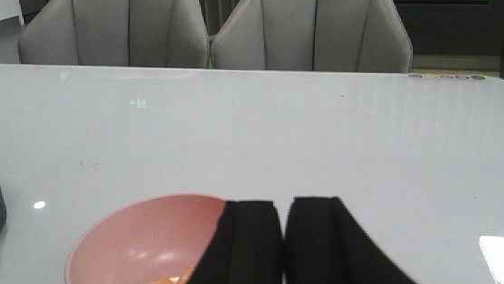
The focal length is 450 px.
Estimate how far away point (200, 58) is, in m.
1.093
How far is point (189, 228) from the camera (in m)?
0.383
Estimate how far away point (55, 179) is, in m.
0.519
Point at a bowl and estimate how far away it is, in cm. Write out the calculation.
Location: (157, 238)
Edges: (97, 223), (175, 277)
Apparent span = √((175 - 97)² + (277 - 223)²) = 95 px
Real span ≈ 7.7 cm
Depth = focal length × real span / apparent span = 450 × 7.7 / 95 = 36.5 cm
